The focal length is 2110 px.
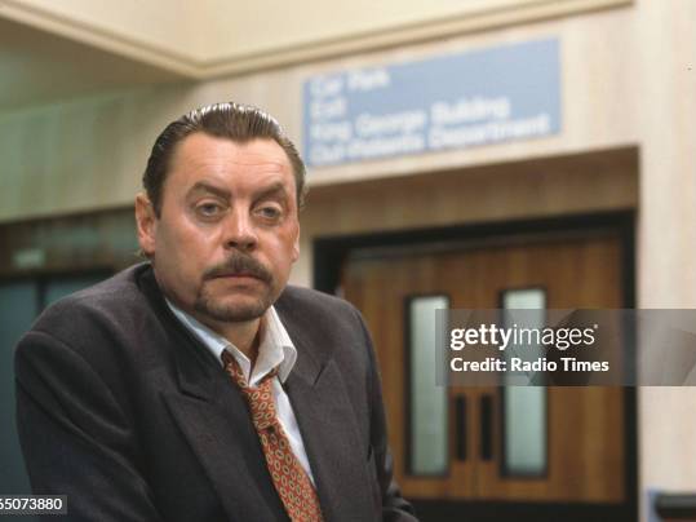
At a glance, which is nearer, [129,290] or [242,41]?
[129,290]

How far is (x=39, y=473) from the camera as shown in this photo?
2.25m

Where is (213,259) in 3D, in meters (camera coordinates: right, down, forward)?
(-0.15, 0.00, 2.35)

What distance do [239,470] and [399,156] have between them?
259 inches

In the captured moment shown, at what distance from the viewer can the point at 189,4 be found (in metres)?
9.92

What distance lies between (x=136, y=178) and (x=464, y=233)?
1725mm

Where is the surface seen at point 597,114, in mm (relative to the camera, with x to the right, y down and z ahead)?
(950, -559, 8040)

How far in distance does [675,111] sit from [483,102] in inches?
41.2

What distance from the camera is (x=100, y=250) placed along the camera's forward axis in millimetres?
10951

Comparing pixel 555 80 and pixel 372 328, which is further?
pixel 372 328

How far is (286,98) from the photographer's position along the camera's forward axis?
9.44m

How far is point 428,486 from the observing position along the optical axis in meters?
9.61

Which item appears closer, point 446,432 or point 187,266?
point 187,266

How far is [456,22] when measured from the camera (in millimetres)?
8544

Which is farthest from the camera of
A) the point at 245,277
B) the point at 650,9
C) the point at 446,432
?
the point at 446,432

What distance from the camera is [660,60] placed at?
770cm

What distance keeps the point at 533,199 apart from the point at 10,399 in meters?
3.70

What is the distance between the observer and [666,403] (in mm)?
7345

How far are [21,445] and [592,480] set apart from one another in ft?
22.2

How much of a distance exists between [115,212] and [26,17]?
227 centimetres

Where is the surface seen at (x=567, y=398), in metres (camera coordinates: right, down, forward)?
(0.94, 0.59, 9.07)

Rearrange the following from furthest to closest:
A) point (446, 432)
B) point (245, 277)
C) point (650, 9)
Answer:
point (446, 432), point (650, 9), point (245, 277)

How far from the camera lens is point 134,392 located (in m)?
2.34
